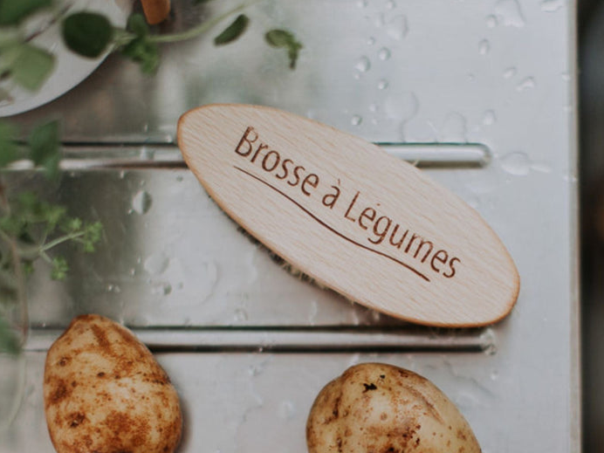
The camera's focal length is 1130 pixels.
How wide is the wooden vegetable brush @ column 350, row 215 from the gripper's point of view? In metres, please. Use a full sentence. The wooden vegetable brush @ column 350, row 215 is roughly 0.054 m across.
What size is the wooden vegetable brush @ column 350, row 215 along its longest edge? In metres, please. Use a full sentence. At full length, the wooden vegetable brush @ column 350, row 215 measures close to 0.142 m.
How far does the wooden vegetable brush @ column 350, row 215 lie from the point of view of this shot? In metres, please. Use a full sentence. The wooden vegetable brush @ column 350, row 215 appears at a camera distance of 0.423 m.
